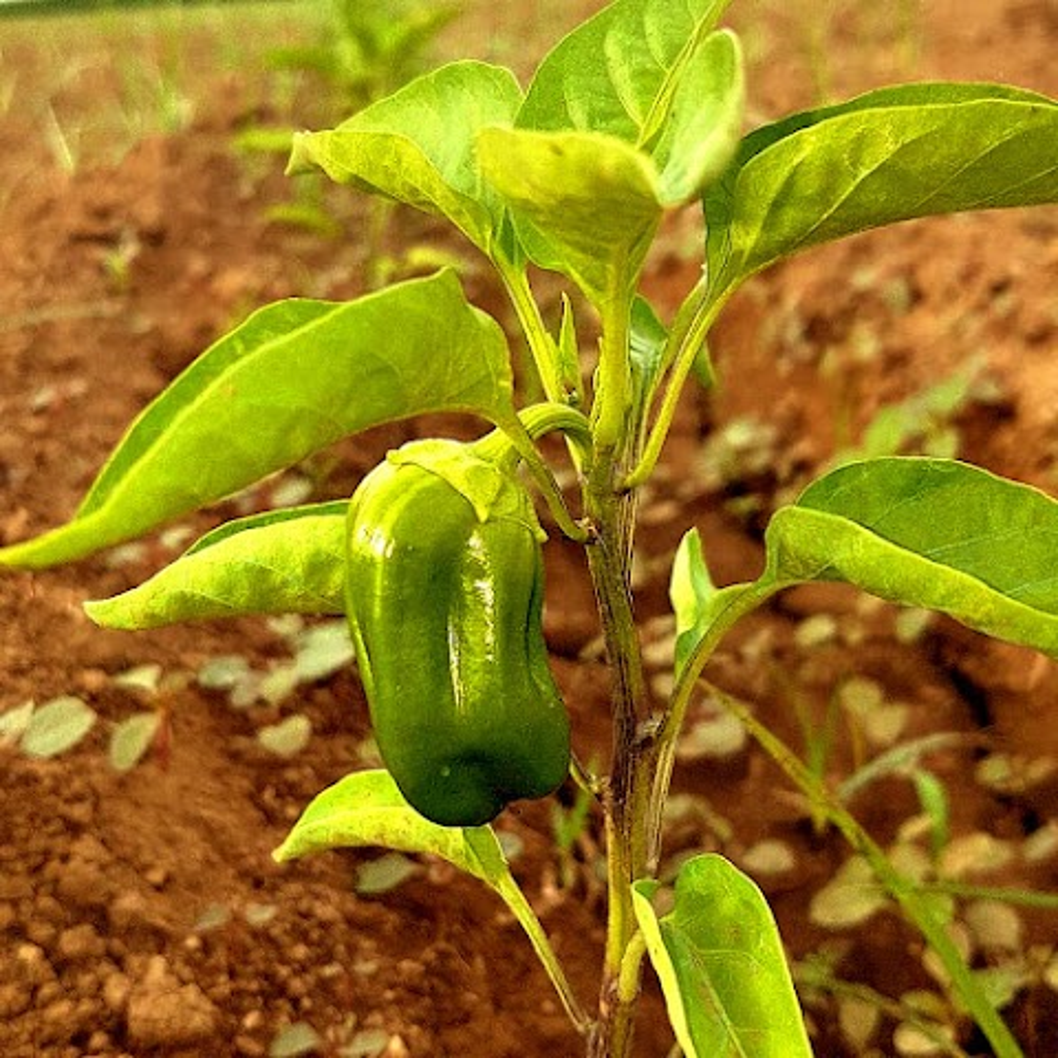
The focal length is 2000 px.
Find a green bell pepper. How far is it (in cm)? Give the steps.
Location: (452, 633)
Edge pixels: (422, 444), (483, 823)
Span in pixels = √((483 − 422)² + (823 − 444)²) = 384 px
True span ≈ 7.8 cm
Depth = focal length × true span ÷ span in pixels = 2000 × 7.8 ÷ 384 = 40.6 cm
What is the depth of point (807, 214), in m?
0.390
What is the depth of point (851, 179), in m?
0.379
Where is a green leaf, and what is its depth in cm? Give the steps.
Location: (415, 834)
Edge pixels: (320, 794), (585, 1019)
Span in pixels = √((585 − 320)² + (1019 − 794)²) = 348 px
True span ≈ 8.5 cm
Depth = focal length × true span ÷ span in pixels = 2000 × 8.5 ÷ 348 = 48.9 cm
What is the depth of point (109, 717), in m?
0.606
